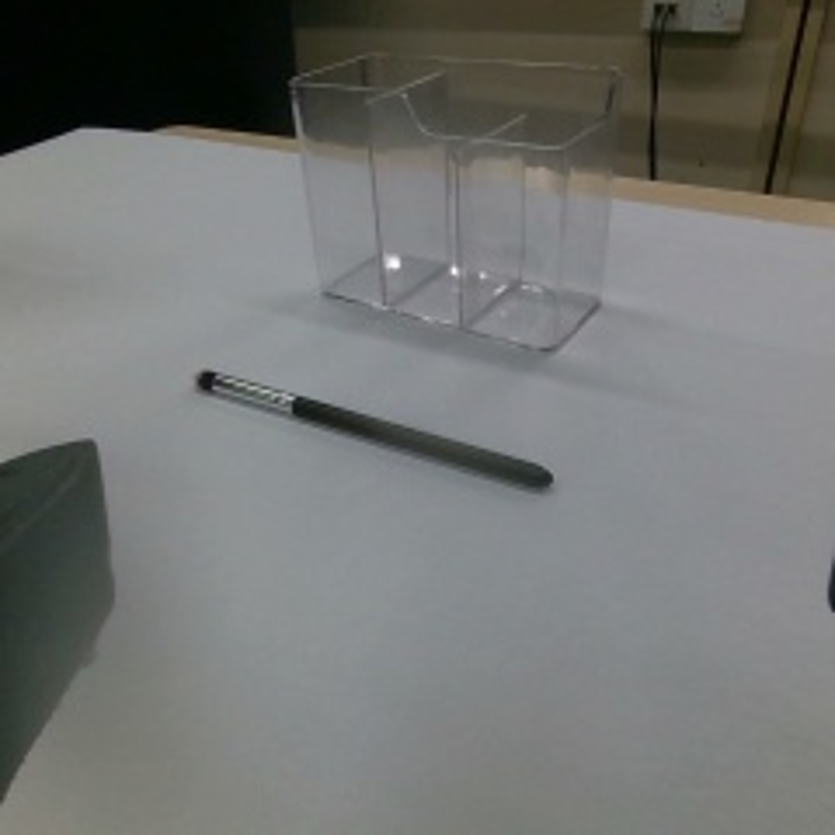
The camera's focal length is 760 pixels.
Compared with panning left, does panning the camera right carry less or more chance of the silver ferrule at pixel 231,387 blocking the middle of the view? less
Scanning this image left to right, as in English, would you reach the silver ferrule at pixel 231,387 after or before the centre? before
